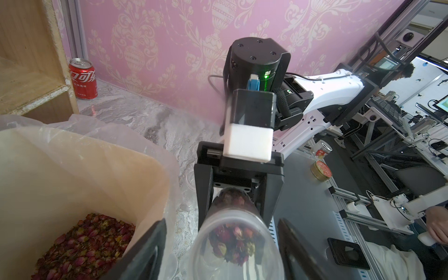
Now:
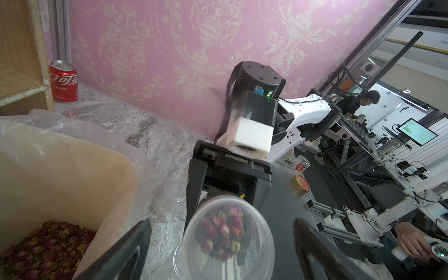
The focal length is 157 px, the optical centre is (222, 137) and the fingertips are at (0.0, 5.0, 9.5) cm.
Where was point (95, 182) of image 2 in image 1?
[125, 180]
